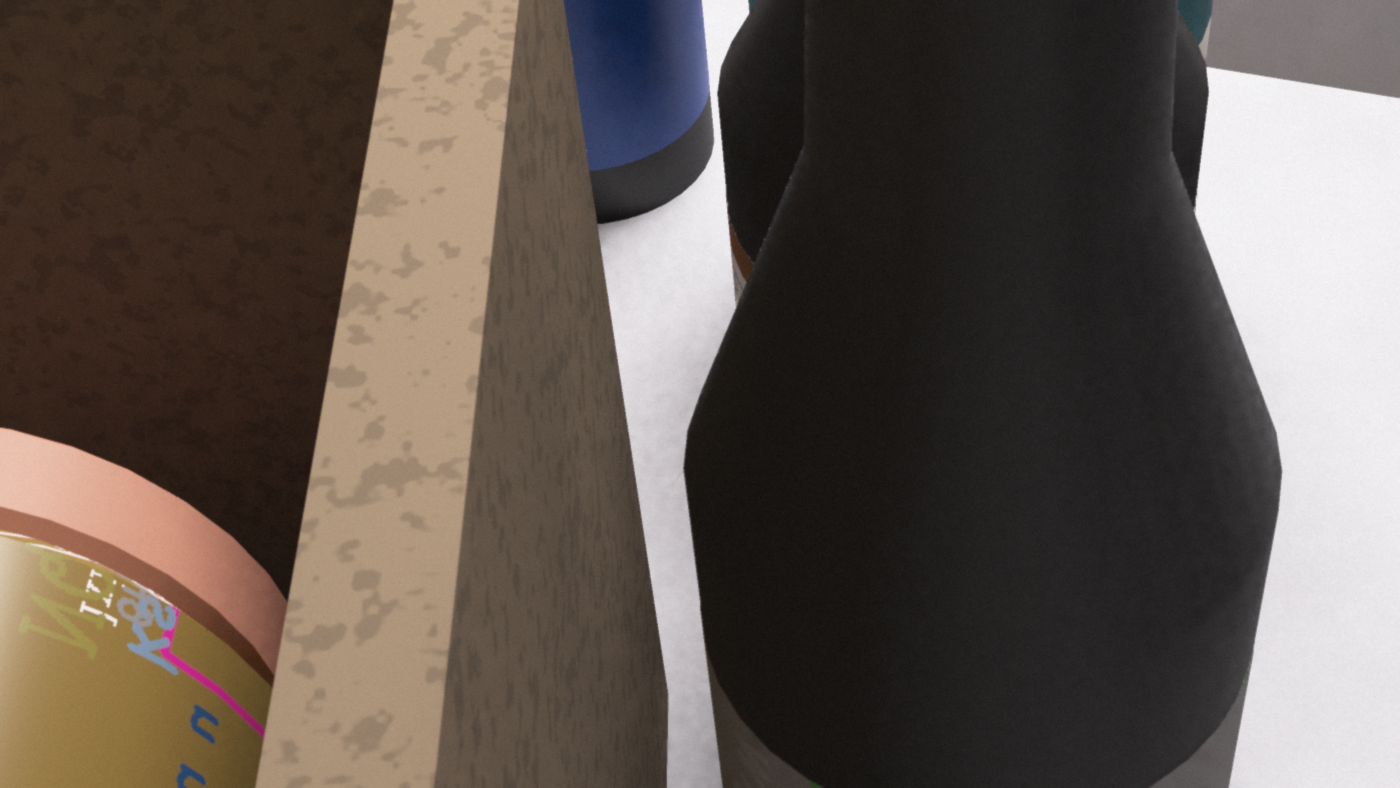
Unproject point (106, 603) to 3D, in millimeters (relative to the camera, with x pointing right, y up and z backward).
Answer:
(-62, -22, -223)

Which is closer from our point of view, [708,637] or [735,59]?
[708,637]

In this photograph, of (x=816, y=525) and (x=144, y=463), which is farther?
(x=144, y=463)

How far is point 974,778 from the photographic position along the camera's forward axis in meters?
0.205

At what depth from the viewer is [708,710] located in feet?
1.192

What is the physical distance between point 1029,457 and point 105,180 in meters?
0.135

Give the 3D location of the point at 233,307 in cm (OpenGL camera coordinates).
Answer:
(-6.2, 1.1, -28.1)

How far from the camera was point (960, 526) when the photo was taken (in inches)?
7.37

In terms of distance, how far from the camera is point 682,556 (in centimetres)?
38.7

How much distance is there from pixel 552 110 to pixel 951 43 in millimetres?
91

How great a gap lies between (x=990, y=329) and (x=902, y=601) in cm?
2.9

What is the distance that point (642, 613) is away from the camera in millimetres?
325

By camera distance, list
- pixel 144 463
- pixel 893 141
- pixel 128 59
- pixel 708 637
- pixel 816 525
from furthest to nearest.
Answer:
pixel 144 463, pixel 128 59, pixel 708 637, pixel 816 525, pixel 893 141

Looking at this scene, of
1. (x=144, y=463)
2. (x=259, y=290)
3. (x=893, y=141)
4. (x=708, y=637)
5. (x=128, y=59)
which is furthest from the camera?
(x=144, y=463)

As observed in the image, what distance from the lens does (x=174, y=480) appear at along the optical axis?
306 mm

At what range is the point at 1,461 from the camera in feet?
0.765

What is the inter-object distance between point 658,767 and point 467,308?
6.52 inches

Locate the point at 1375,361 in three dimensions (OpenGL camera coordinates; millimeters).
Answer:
(130, 6, -407)

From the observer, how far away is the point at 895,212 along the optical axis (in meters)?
0.175

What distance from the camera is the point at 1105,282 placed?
7.03 inches

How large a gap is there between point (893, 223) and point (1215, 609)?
0.052 meters

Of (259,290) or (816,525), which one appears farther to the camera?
(259,290)

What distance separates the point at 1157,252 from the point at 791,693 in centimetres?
5.8
